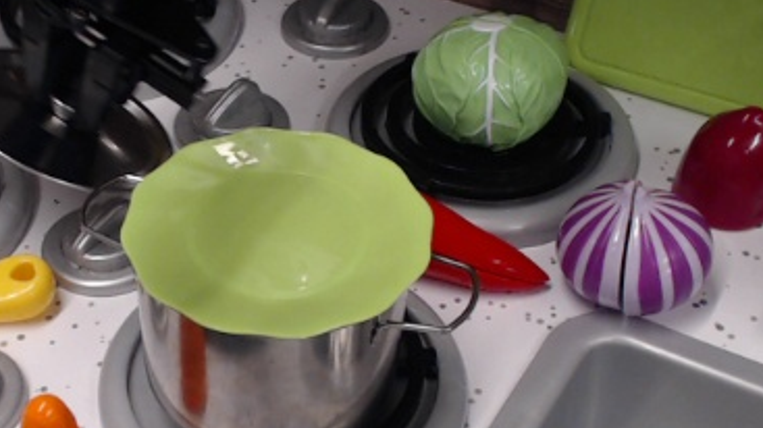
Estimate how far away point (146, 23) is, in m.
0.467
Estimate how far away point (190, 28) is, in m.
0.472
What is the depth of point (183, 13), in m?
0.475
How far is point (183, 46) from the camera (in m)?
0.466
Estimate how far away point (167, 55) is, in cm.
48.6
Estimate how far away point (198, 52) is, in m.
0.466
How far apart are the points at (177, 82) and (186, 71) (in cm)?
0.5
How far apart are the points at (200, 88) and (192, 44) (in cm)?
2.1
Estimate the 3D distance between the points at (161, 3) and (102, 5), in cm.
2.3
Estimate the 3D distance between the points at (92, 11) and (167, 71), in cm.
3.6
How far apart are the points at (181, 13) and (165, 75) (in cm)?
2.4
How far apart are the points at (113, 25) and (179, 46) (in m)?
0.037
